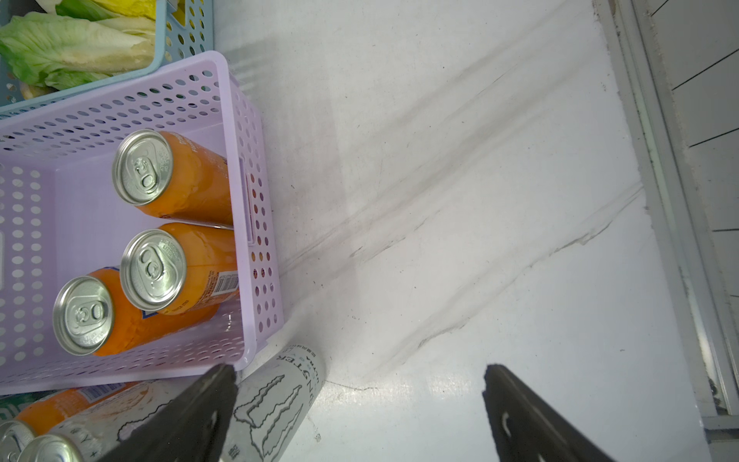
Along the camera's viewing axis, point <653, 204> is 23.3 centimeters out.
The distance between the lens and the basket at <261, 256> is 24.3 centimeters.
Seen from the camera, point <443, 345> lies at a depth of 25.4 centimeters.
